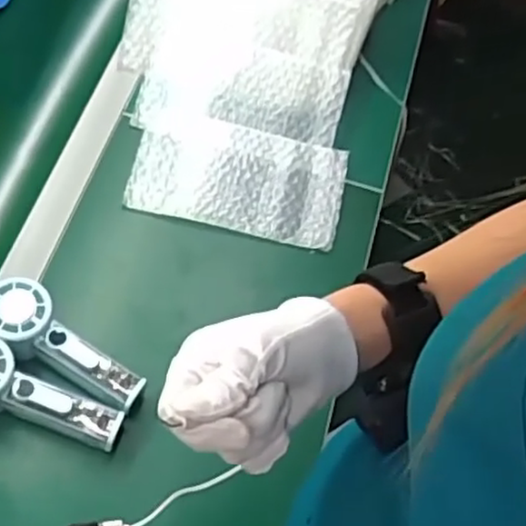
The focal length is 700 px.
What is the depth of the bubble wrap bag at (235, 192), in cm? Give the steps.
Edge pixels: (135, 156), (341, 203)
True size: about 22.5 cm
Size in the image = sqrt((341 - 135)^2 + (203 - 156)^2) = 211 px
Distance from the camera = focal length * true size / size in the image = 700 * 22.5 / 211 = 74.6 cm
